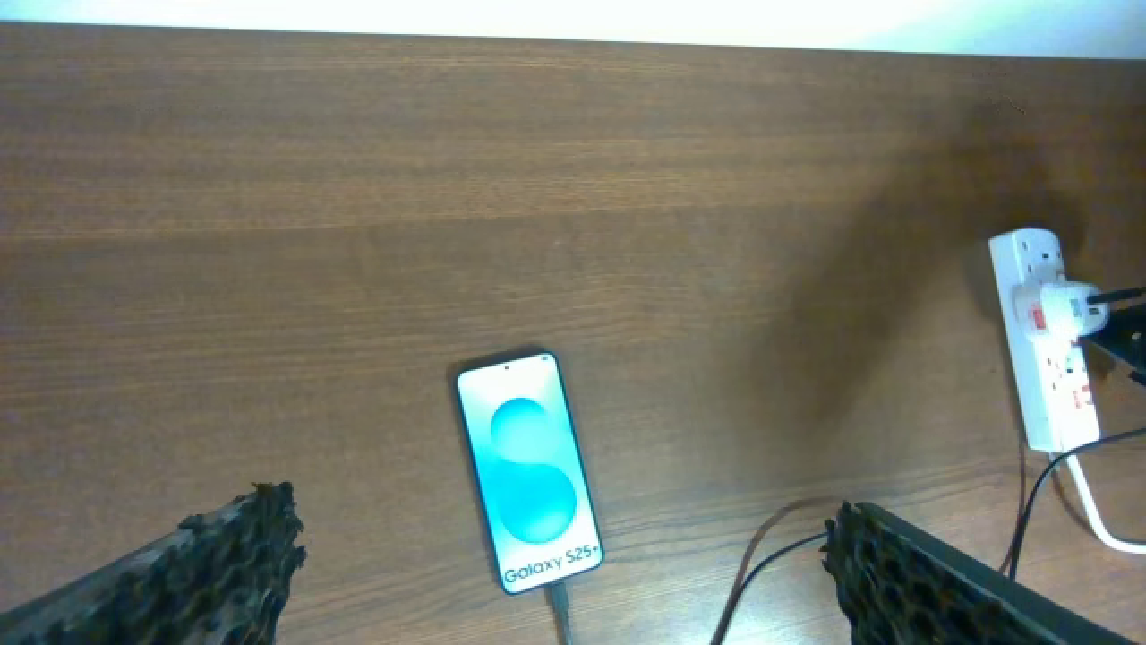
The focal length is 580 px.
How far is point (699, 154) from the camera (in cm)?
49.4
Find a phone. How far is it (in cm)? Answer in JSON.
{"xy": [511, 391], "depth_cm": 41.4}
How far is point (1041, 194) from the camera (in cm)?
59.3
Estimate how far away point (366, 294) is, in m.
0.41
